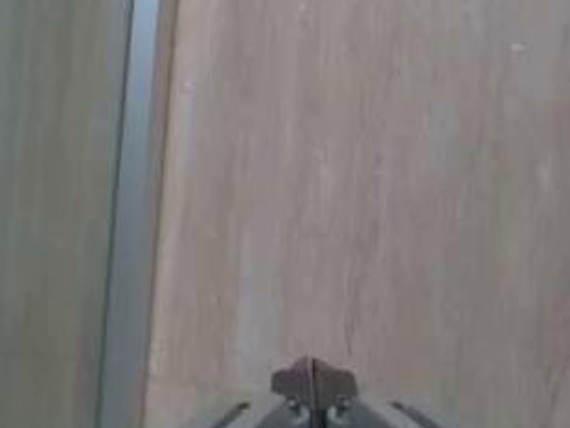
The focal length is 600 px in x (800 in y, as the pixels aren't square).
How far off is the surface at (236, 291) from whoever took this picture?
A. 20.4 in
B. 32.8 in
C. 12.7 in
A
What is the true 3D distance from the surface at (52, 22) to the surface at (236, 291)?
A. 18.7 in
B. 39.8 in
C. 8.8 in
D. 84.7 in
C
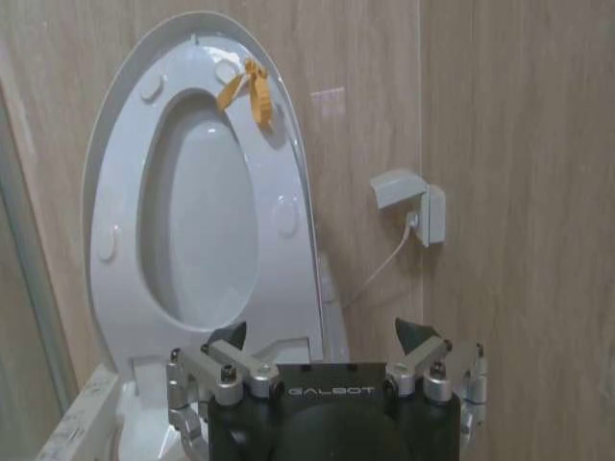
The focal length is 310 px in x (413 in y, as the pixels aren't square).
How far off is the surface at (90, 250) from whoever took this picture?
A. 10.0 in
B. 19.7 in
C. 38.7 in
B
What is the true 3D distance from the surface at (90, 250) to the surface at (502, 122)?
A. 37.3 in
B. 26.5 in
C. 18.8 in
B
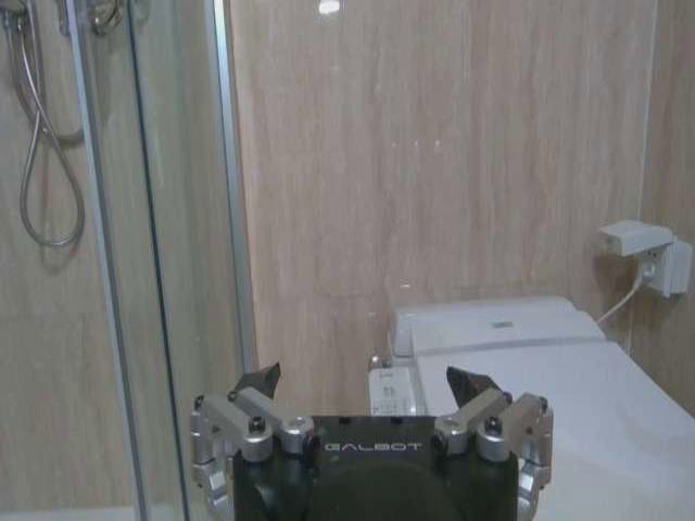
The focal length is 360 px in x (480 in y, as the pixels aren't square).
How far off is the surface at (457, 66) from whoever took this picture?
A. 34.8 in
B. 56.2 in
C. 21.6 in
A
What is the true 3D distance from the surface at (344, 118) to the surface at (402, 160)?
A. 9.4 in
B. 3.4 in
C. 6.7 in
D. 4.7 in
C
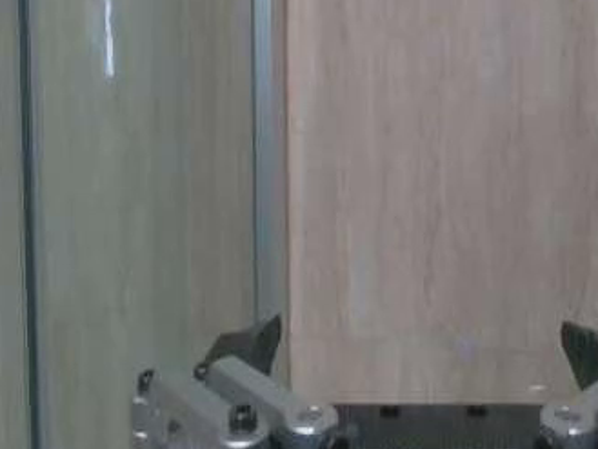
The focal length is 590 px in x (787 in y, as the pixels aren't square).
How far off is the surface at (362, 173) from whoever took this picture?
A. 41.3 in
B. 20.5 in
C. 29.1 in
C
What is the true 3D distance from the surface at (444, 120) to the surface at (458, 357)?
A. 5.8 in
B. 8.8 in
B
